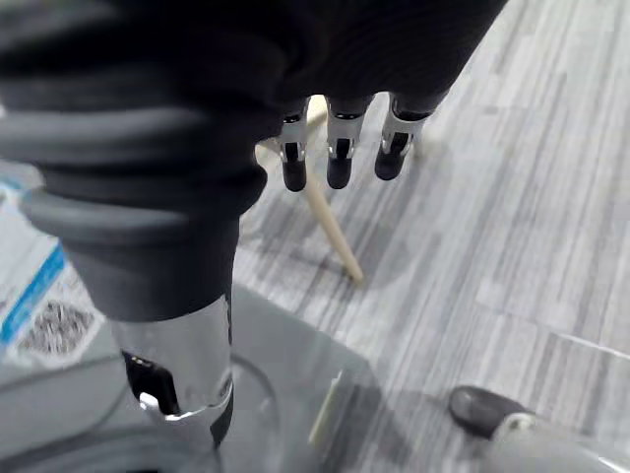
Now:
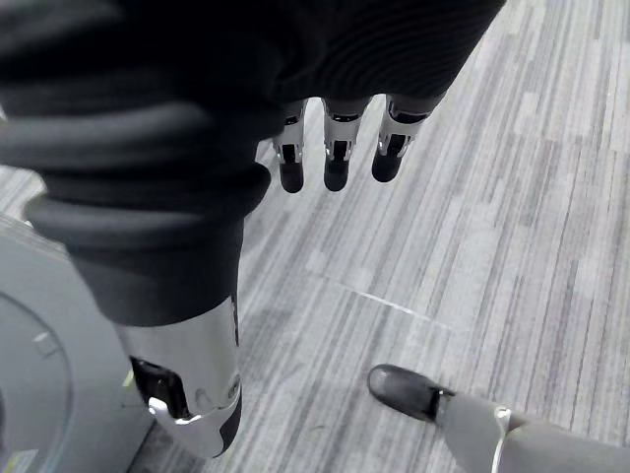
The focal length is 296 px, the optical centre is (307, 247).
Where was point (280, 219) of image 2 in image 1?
[429, 241]
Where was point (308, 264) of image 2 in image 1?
[479, 296]
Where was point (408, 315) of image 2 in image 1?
out of view
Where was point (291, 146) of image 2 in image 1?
on the gripper
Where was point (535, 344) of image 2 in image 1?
out of view
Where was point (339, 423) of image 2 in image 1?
out of view
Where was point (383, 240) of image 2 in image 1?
[582, 268]
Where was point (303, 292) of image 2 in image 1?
[479, 330]
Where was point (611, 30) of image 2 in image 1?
out of view
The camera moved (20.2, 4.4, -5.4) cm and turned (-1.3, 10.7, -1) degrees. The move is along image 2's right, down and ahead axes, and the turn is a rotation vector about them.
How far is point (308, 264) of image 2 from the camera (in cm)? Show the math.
Match in image 1: (479, 296)
Lens distortion: small
Corrected for the turn = (479, 296) rotated by (1.3, -10.7, 1) degrees = (410, 288)
Disparity in x = 410 - 308 = 102 px
Pixels from centre = 410 - 307 = 103 px
Depth = (focal length × move right - pixels from centre × move ahead) / disparity = (296 × 20.2 - 103 × (-5.4)) / 102 = (5979.2 - (-556.2)) / 102 = 6535.4 / 102 = 64.1 cm
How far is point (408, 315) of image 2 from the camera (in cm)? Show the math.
Match in image 1: out of view, so can't triangulate
Depth ≈ 55.5 cm
